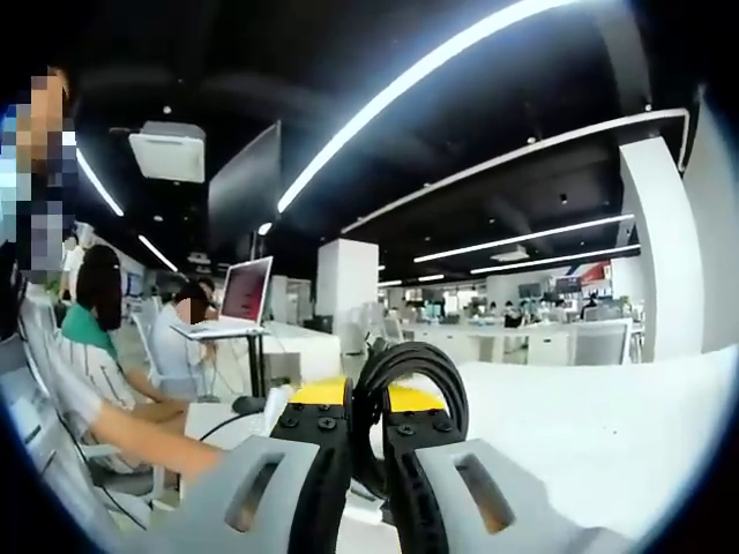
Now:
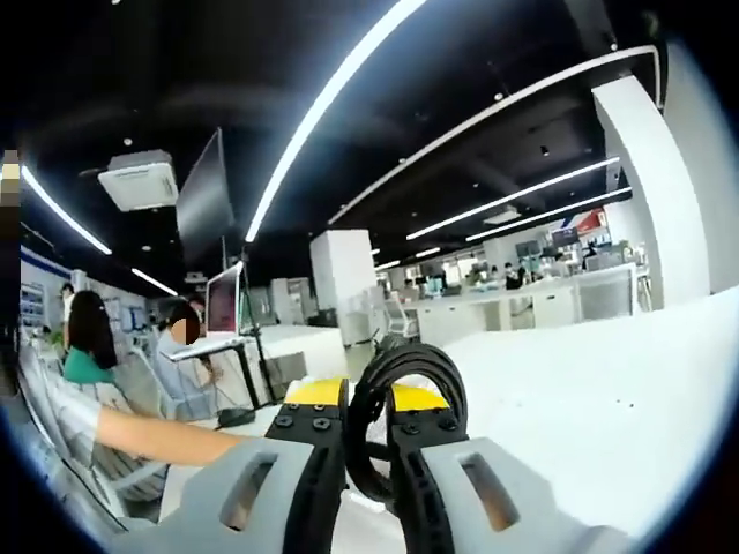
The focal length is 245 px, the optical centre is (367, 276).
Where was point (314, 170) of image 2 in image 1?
[340, 177]
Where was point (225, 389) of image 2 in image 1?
[225, 376]
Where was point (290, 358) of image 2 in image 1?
[284, 356]
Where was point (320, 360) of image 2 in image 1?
[314, 364]
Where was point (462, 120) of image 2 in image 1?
[491, 157]
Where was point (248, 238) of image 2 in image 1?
[261, 231]
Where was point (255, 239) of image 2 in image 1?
[268, 234]
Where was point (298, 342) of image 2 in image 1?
[295, 342]
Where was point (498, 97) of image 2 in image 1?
[530, 140]
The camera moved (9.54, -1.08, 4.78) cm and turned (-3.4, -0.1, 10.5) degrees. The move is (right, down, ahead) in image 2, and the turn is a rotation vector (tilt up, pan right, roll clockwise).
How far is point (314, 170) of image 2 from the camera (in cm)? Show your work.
Match in image 1: (340, 177)
Lens distortion: too large to triangulate
Estimated depth ~ 311.3 cm
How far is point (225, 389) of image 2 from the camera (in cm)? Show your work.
Match in image 1: (225, 376)
Lens distortion: too large to triangulate
Estimated depth ~ 101.9 cm
